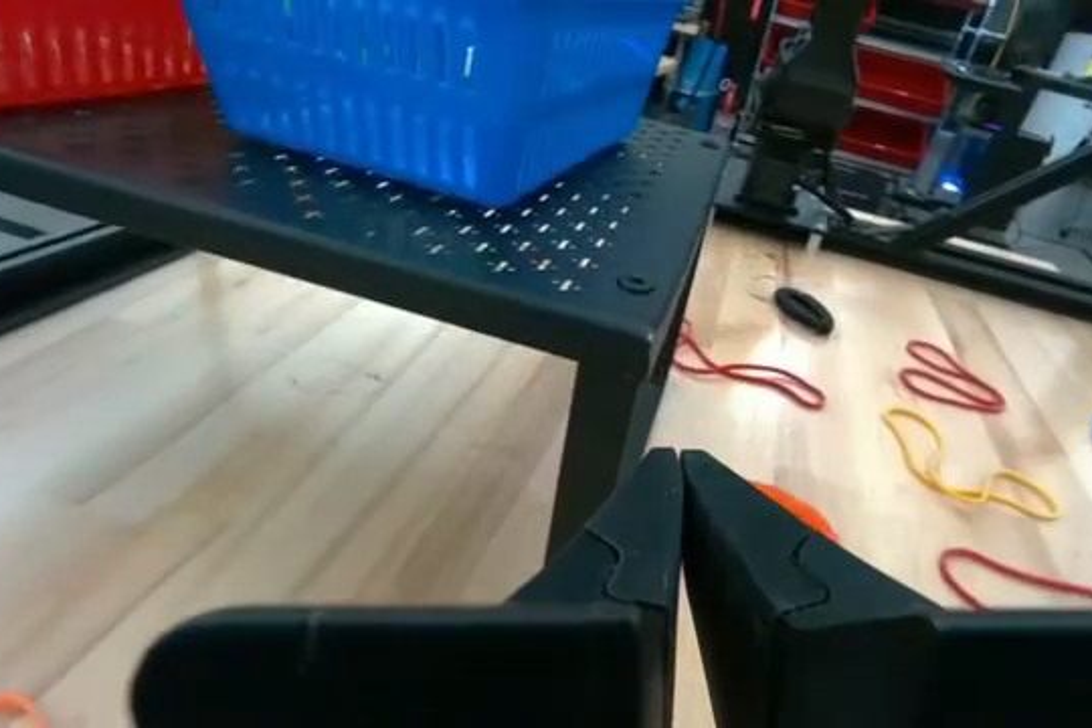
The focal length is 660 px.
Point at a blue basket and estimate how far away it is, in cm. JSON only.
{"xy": [462, 94], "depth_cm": 15.6}
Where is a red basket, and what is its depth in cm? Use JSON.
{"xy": [57, 49], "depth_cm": 17.3}
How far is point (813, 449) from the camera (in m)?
0.35
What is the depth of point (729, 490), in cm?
8.6
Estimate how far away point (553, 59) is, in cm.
15.6
